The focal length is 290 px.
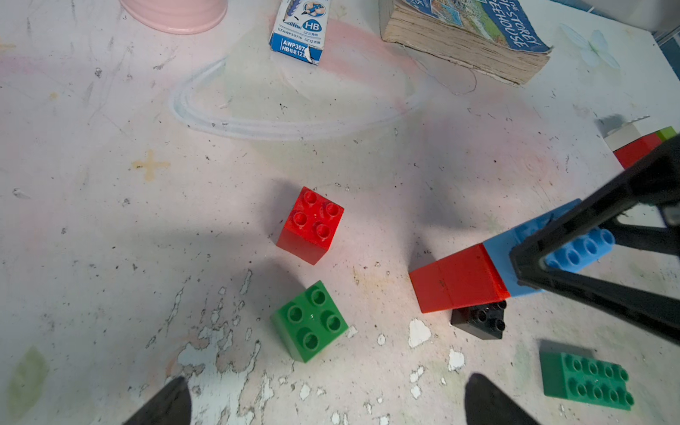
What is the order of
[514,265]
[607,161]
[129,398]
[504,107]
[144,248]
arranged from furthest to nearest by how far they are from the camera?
[607,161], [504,107], [144,248], [129,398], [514,265]

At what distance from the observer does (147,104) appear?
0.726 feet

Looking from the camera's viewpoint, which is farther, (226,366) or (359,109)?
(359,109)

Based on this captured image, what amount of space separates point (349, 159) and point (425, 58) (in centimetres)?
17.6

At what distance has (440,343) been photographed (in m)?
0.228

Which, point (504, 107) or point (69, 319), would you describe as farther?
point (504, 107)

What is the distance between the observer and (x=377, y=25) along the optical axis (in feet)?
1.115

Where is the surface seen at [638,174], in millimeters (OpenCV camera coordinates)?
(97, -12, 99)

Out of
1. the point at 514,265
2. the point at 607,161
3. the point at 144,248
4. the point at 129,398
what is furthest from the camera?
the point at 607,161

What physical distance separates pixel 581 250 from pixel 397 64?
258 millimetres

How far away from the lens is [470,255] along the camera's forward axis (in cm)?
17.6

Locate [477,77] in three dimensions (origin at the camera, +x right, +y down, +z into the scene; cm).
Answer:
(16.7, -15.4, 36.3)

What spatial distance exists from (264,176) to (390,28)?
0.715 ft

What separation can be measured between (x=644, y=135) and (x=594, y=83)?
118mm

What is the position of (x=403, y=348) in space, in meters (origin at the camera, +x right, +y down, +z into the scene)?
(0.047, 0.095, 0.217)

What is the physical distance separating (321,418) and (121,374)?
0.122 meters

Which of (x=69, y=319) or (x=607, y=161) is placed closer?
(x=69, y=319)

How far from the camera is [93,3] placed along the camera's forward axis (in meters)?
0.238

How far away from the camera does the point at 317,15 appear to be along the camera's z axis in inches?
11.43

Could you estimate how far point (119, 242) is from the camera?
18.3cm

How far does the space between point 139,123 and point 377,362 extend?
24.2cm

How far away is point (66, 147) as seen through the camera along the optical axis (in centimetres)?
19.3

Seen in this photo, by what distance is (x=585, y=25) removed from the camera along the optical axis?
51.5cm
